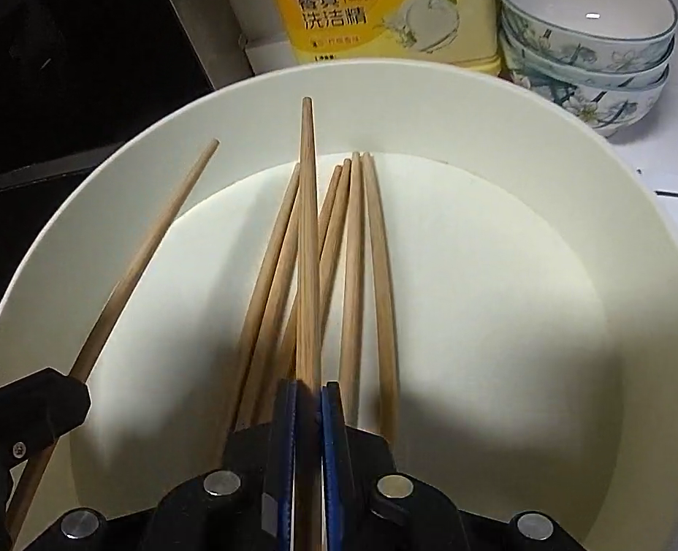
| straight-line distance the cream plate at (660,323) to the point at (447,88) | 0.14 meters. |
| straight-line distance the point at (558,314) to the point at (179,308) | 0.18 meters. |
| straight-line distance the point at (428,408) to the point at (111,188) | 0.19 meters. |
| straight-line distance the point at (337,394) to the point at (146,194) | 0.18 meters. |
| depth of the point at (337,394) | 0.12 meters. |
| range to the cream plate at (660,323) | 0.13 meters. |
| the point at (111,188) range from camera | 0.22 meters. |
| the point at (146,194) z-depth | 0.24 meters. |
